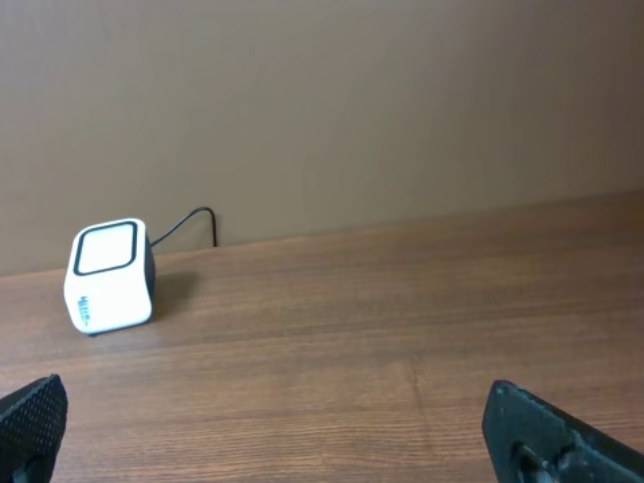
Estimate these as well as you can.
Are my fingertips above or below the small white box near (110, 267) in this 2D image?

Below.

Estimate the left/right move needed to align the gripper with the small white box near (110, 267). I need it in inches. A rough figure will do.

Left 7 in.

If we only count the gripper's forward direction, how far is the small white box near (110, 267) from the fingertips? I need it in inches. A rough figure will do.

14 in.

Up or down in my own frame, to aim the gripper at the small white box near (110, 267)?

Down.

